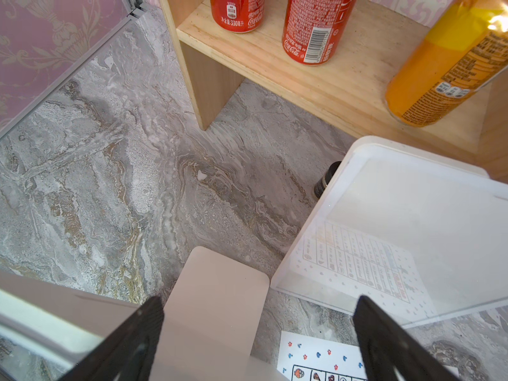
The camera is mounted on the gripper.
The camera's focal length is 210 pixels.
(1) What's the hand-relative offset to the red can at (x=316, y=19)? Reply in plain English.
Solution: 5.5 cm right, 13.0 cm up and 18.7 cm forward in the hand's frame.
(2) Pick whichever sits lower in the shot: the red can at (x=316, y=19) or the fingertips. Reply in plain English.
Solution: In the shot, the fingertips appear lower than the red can at (x=316, y=19).
